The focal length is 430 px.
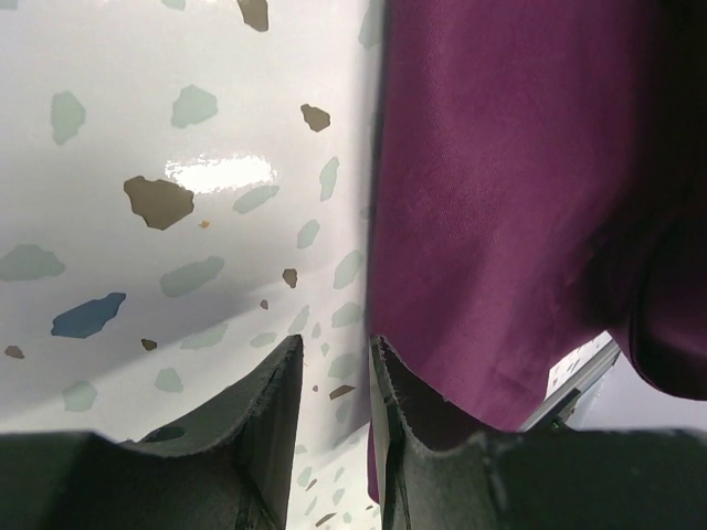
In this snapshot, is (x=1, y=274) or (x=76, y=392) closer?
(x=1, y=274)

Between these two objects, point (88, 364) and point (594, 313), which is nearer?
point (88, 364)

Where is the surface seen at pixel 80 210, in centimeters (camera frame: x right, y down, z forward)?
(-7.1, -1.5, 10.7)

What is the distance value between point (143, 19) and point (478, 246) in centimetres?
14.0

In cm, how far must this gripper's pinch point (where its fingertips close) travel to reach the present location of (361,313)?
6.0

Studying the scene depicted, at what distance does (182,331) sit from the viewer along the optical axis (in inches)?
5.68

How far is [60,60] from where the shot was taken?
0.302ft

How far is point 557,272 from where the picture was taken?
259 mm

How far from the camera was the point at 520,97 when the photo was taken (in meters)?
0.166

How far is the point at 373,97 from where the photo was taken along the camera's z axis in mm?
152

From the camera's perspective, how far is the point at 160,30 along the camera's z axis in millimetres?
101

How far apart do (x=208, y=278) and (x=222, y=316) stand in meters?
0.017

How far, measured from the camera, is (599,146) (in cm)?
21.3

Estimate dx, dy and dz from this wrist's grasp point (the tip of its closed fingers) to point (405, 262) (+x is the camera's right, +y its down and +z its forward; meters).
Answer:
(0.027, -0.027, 0.029)

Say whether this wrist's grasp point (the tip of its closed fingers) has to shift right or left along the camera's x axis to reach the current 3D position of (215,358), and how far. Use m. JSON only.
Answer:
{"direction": "left", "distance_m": 0.045}

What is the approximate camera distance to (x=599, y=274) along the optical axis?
0.296m

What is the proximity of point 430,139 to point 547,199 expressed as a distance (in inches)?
3.34

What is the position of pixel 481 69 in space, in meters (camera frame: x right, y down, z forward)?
(0.042, -0.070, 0.150)

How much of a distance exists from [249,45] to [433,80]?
5.9 centimetres

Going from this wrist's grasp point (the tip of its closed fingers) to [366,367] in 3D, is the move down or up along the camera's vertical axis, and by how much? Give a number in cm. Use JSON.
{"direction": "down", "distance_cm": 2.9}

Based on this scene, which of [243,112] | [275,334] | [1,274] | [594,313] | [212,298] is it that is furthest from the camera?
[594,313]

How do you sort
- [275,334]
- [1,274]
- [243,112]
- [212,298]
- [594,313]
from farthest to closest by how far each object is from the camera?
[594,313]
[275,334]
[212,298]
[243,112]
[1,274]

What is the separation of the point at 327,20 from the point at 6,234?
4.04 inches

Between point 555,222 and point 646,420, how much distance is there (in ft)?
2.588

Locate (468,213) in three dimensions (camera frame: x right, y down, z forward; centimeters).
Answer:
(4.3, -2.2, 17.3)

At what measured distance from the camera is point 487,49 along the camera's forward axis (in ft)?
0.487

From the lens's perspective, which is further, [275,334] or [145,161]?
[275,334]
